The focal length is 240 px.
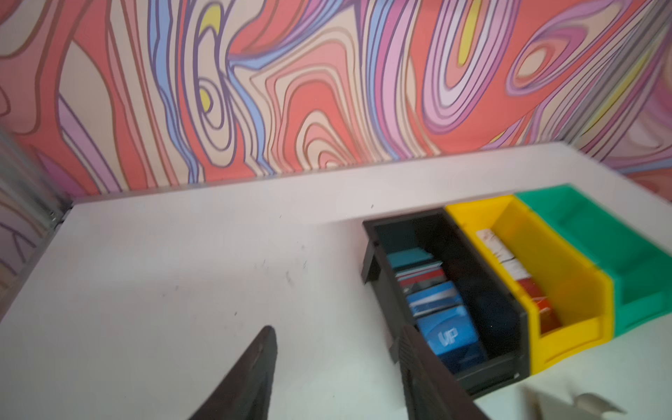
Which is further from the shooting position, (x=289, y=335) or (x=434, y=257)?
(x=434, y=257)

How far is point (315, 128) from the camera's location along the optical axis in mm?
463

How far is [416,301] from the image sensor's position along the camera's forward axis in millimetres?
281

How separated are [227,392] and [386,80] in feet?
1.609

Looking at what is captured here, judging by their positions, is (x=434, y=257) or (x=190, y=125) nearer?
(x=434, y=257)

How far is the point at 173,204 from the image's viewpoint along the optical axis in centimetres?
38.9

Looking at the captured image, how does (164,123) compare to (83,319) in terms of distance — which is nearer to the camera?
(83,319)

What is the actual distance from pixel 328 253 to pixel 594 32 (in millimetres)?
745

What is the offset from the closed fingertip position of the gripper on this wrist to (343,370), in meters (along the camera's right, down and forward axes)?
(0.007, 0.110, 0.153)

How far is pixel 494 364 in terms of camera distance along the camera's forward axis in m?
0.223

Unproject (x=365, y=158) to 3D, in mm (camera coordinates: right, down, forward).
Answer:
(65, -107, 542)

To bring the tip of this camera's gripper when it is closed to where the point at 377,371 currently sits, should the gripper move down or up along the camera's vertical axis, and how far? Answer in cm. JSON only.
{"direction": "down", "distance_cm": 11.1}

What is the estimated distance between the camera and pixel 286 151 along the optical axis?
1.548 ft

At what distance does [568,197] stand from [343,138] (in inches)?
15.62

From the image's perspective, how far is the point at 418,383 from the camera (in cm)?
7.5

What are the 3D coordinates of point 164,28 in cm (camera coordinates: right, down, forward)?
(-23.3, -22.5, 31.6)

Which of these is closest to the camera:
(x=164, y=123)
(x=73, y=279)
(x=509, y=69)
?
(x=73, y=279)

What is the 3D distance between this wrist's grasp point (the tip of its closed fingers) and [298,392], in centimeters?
18.7

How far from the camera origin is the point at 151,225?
358 millimetres

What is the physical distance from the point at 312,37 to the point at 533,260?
1.478ft

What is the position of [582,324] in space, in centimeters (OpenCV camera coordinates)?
(26.6, 11.9, 25.4)

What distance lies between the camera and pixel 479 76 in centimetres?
50.5

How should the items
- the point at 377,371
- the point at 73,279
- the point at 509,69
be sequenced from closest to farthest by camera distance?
the point at 377,371 < the point at 73,279 < the point at 509,69

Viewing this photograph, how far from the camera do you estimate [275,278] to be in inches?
12.36

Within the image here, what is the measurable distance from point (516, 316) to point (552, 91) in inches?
25.23

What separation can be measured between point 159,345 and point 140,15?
0.378 metres

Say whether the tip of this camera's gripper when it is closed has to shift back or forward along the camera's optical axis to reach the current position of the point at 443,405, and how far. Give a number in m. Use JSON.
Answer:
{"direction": "back", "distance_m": 0.035}
